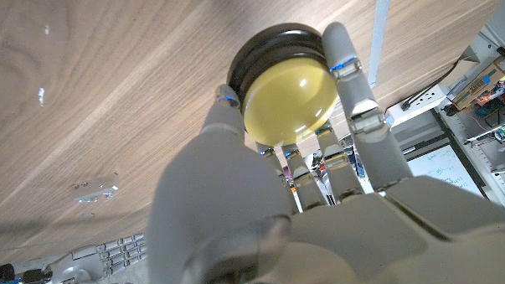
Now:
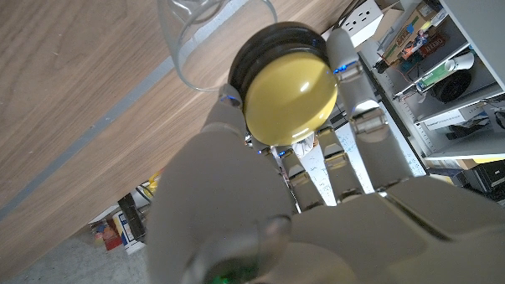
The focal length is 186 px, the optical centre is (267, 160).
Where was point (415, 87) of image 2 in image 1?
[493, 135]
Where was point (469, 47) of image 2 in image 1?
out of view
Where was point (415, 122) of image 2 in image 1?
[493, 172]
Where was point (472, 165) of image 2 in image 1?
out of view
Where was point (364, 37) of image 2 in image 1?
[429, 107]
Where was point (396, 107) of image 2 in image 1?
[468, 153]
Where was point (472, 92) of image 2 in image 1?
out of view
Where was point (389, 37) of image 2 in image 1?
[462, 84]
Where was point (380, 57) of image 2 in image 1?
[450, 101]
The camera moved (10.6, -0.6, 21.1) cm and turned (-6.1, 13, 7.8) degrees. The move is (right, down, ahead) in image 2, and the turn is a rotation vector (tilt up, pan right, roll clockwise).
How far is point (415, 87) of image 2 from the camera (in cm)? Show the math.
Same point in image 1: (493, 135)
Lens distortion: small, but non-square pixels can throw off triangulation
Depth ≈ 158.0 cm
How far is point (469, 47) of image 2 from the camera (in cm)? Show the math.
Same point in image 1: out of view, so can't triangulate
Depth ≈ 105.1 cm
